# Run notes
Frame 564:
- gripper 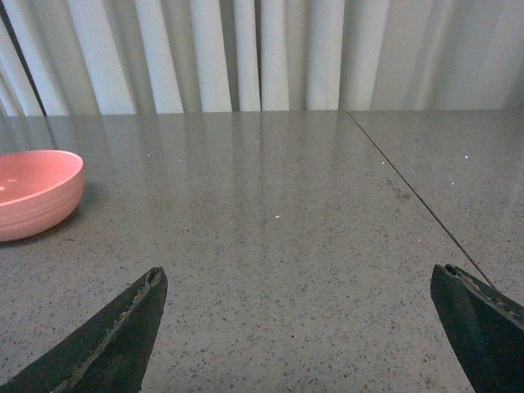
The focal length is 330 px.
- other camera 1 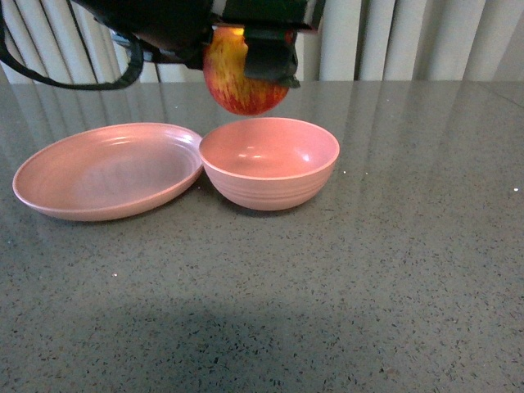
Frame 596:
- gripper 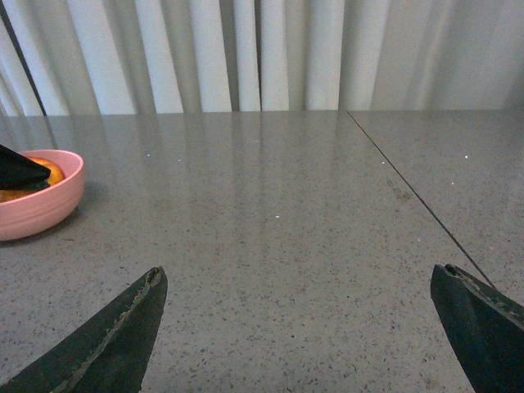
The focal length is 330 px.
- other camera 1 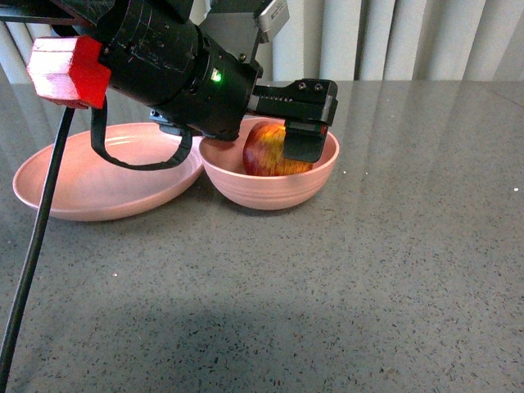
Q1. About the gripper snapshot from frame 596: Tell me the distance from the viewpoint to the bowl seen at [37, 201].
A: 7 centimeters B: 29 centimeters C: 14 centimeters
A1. B

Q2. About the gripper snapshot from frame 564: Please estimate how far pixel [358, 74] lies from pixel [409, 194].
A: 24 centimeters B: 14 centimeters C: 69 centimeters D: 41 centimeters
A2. D

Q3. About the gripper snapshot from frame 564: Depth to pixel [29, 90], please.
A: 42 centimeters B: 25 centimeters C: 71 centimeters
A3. C

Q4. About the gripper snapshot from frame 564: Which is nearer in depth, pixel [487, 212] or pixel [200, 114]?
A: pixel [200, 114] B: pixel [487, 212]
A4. B

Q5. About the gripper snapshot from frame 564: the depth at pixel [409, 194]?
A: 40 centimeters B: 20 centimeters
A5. A

